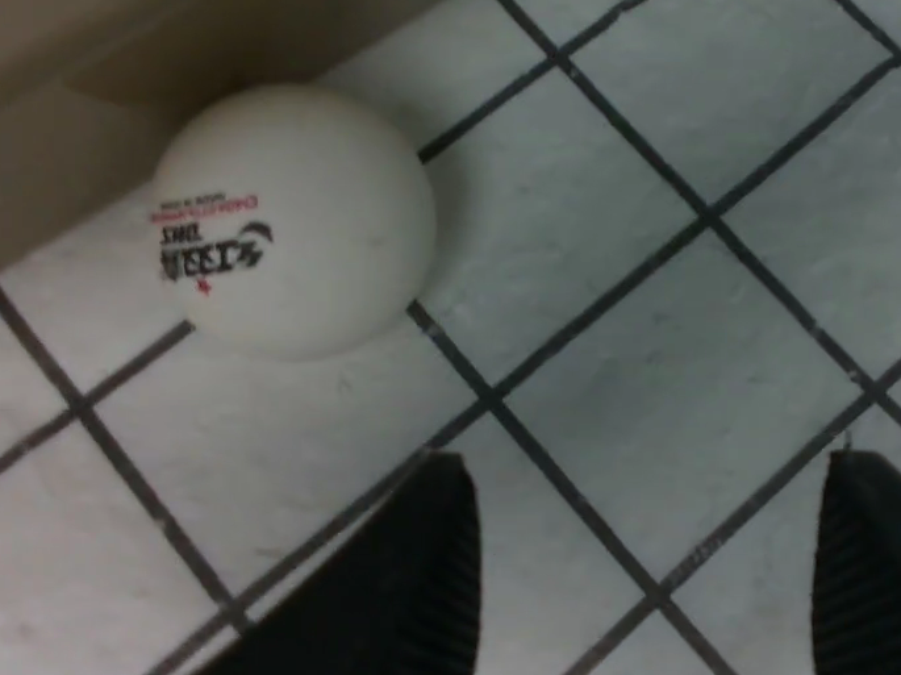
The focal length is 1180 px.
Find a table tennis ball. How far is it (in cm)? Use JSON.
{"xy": [291, 219], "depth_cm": 15.6}
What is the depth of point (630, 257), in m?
0.20
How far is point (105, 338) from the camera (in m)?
0.18
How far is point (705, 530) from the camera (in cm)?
18.1
